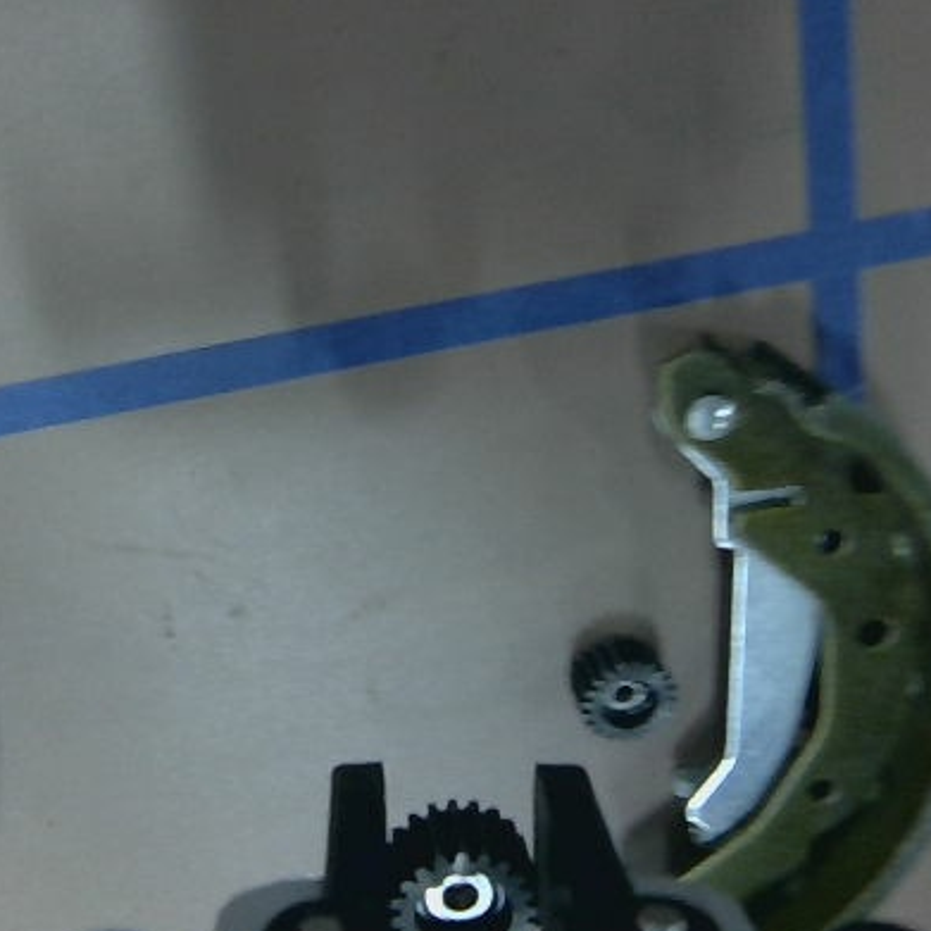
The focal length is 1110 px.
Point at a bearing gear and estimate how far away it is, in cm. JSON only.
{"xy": [622, 689], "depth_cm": 22.4}
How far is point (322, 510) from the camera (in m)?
0.203
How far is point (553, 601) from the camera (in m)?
0.215
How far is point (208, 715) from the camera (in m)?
0.216
